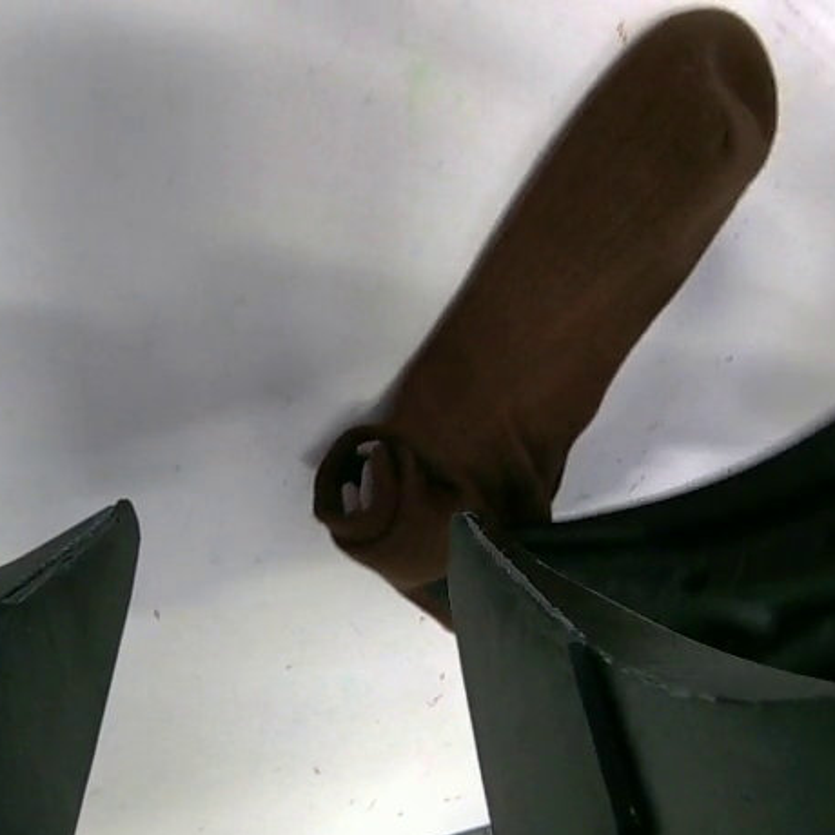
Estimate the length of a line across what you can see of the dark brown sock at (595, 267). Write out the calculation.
Real size ≈ 19.1 cm
Opposite edges: (376, 570), (759, 43)
Apparent size = √((759 − 376)² + (570 − 43)²) = 651 px
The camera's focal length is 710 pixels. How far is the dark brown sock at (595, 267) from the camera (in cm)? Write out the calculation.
Depth = focal length × real size / apparent size = 710 × 19.1 / 651 = 20.8 cm
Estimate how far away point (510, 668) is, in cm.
10.1
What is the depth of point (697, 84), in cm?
19.9
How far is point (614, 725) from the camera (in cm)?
6.6
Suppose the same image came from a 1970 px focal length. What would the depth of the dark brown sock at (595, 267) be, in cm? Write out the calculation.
Depth = focal length × real size / apparent size = 1970 × 19.1 / 651 = 57.8 cm
